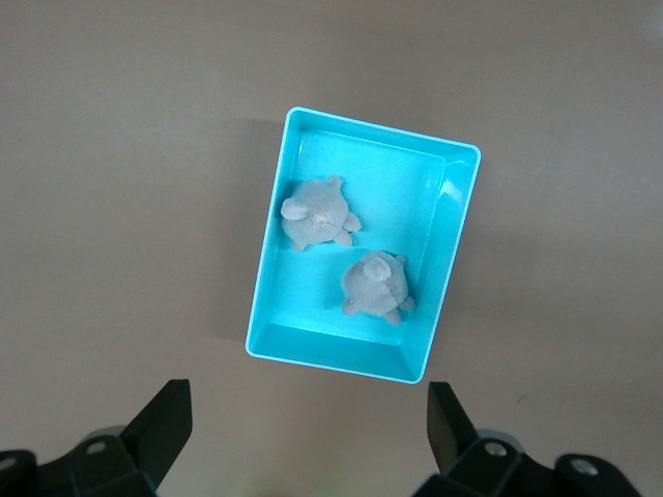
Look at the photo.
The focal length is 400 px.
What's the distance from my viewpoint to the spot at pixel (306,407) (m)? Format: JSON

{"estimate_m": 0.657}

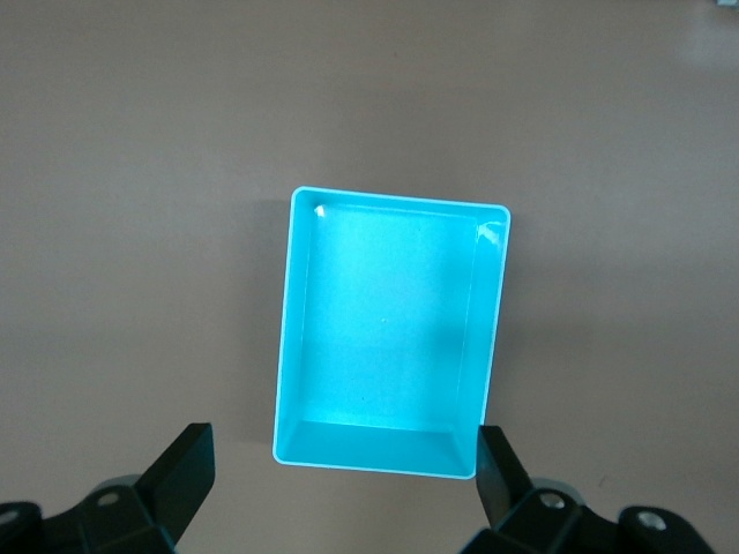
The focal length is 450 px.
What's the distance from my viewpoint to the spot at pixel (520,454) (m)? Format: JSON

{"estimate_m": 0.632}

